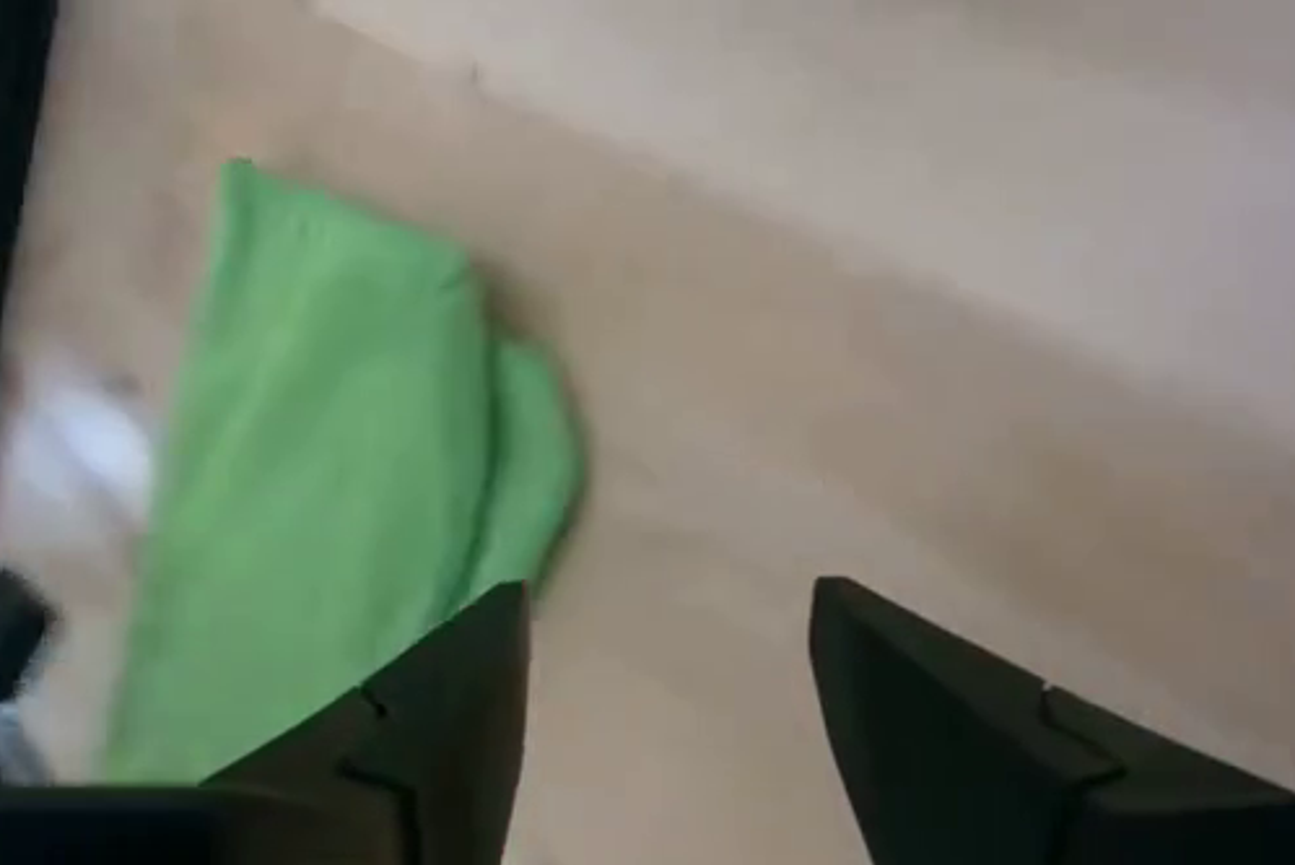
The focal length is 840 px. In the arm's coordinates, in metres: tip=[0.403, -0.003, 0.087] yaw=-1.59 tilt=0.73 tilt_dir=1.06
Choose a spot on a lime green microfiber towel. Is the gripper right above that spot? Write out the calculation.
Lime green microfiber towel: pixel (367, 461)
Where the gripper would land: (908, 542)
Offset right in the image ≈ -0.180 m
Offset up in the image ≈ 0.015 m
Image right, in the arm's axes = (cos(yaw), sin(yaw)) = (cos(-1.59), sin(-1.59)) = (-0.019, -1.000)
Image up, in the arm's axes = (-sin(yaw), cos(yaw)) = (1.000, -0.019)
Move = offset right × image right + offset up × image up = -0.180 × (-0.019, -1.000) + 0.015 × (1.000, -0.019) = (0.018, 0.180) m
Target = tip + move = (0.403, -0.003) + (0.018, 0.180) = (0.421, 0.177) m
Length of the move = √(0.018² + 0.180²) = 0.181 m
Lined up (within 0.02 m)? 0.181 ≥ 0.02, so no
